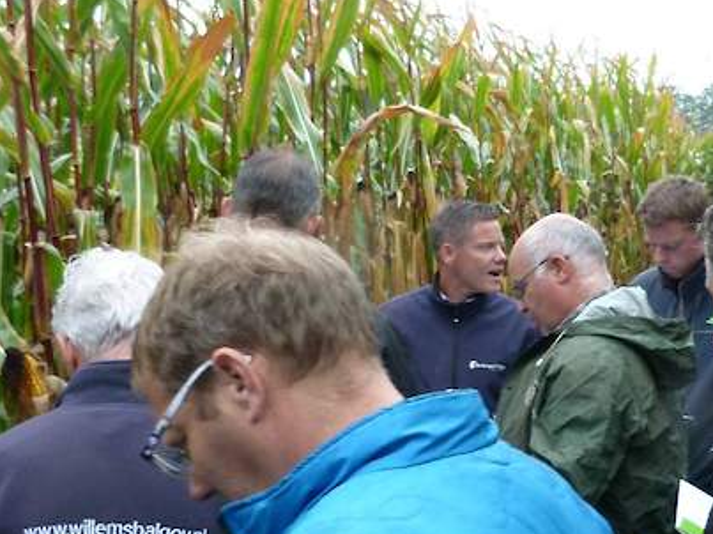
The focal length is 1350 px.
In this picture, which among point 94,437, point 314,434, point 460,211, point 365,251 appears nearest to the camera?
point 314,434

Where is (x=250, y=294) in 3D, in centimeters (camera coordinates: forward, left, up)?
(123, 9, -3)

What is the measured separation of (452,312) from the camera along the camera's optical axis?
161 inches

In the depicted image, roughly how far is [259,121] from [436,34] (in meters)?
5.02

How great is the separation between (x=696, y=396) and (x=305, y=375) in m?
2.24

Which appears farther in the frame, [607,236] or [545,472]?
[607,236]

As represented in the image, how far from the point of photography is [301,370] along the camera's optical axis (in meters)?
1.22

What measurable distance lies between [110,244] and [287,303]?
168 centimetres

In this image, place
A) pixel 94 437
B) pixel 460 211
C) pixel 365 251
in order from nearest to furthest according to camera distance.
pixel 94 437 → pixel 460 211 → pixel 365 251

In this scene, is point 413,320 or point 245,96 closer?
point 245,96

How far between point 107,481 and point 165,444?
0.60m

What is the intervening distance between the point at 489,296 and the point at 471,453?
9.51 ft

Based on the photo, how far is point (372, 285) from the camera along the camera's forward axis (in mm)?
4794

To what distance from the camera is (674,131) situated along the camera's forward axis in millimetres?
12781

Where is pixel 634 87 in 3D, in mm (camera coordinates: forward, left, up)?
(10387, -2153, 1391)

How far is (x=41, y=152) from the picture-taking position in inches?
91.9

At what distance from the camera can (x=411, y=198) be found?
5279 mm

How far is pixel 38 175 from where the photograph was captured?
281 cm

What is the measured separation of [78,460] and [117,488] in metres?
0.07

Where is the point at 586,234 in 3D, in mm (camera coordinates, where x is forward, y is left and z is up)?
(3387, -582, 83)

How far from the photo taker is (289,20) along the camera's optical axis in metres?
2.59

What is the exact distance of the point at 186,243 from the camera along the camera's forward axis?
4.40 ft

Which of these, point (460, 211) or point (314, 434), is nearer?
point (314, 434)
